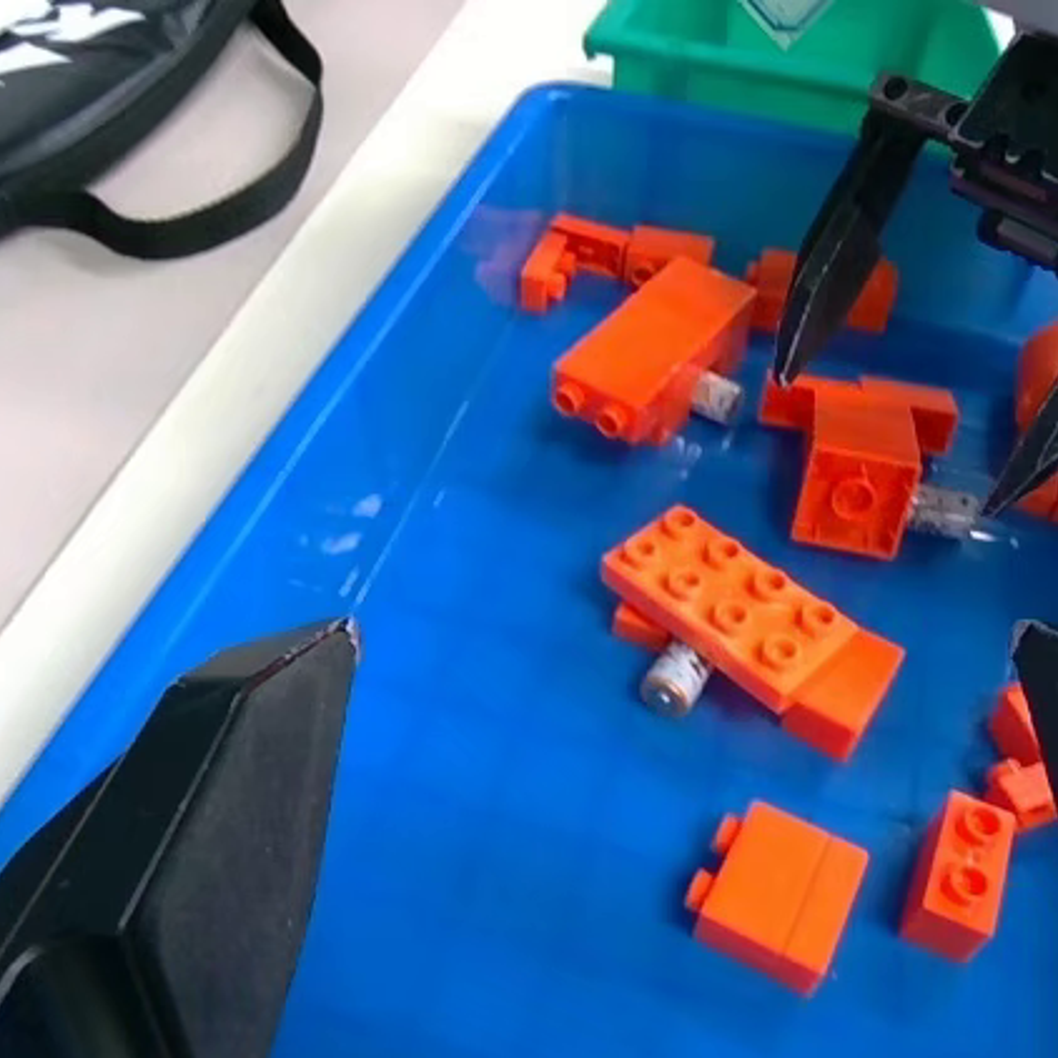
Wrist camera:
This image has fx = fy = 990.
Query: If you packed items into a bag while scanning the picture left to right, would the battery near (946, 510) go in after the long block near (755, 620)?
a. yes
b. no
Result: a.
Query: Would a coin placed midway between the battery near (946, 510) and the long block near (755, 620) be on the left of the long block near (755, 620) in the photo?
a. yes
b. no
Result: b.
